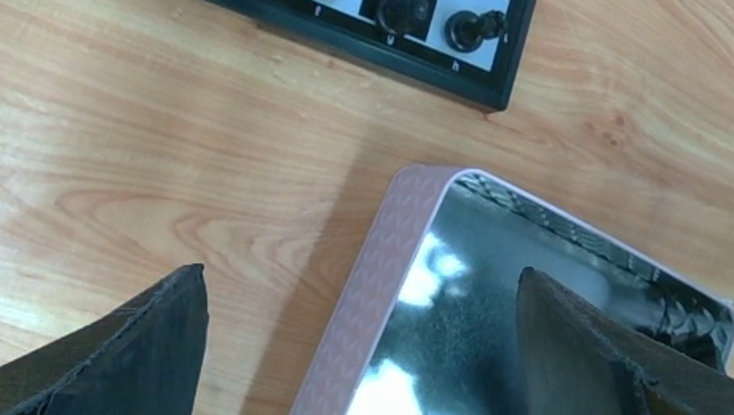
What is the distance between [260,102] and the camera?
28.1cm

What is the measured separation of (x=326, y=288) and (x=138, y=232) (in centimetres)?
8.1

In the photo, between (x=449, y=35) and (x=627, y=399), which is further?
(x=449, y=35)

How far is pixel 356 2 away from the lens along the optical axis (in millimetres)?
274

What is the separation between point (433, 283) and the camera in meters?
0.31

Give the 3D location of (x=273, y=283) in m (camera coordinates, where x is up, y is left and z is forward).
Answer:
(-0.032, 0.039, 0.289)

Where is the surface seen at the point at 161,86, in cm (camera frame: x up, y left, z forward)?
(4.7, 8.0, 26.7)

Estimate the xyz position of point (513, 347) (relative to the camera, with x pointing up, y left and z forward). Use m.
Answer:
(-0.067, -0.070, 0.331)

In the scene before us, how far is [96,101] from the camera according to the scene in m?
0.26

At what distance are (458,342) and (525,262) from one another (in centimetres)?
5.0

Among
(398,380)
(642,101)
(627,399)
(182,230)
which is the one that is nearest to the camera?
(627,399)

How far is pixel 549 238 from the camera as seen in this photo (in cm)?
33.3

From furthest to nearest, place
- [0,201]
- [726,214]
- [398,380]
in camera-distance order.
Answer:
[726,214] > [398,380] > [0,201]

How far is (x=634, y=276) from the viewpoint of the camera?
35.2 cm

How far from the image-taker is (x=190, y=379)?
0.14 meters

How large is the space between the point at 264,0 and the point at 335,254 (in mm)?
108

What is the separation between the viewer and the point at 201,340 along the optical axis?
0.470 feet

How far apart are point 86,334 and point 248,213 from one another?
0.18 m

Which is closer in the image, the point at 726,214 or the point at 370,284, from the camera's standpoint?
the point at 370,284

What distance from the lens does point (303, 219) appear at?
0.29 m

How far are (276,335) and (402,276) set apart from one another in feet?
0.23

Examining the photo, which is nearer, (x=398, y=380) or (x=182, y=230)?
(x=182, y=230)

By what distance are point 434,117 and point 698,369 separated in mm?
226
